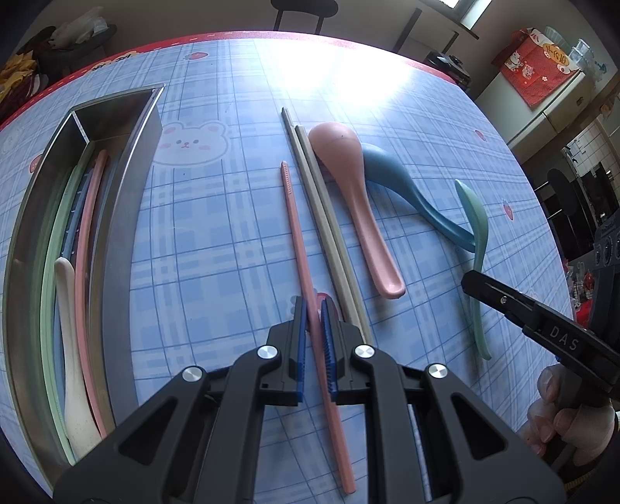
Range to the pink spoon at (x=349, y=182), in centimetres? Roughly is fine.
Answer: 16 cm
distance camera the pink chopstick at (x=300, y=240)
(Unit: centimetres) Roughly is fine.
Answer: 14 cm
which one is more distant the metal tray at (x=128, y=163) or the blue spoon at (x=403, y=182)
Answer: The blue spoon
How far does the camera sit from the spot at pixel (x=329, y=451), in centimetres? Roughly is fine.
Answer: 10 cm
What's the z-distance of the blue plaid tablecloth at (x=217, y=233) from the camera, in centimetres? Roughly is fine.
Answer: 13 cm
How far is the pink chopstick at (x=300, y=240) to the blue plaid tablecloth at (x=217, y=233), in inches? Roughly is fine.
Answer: 2 in
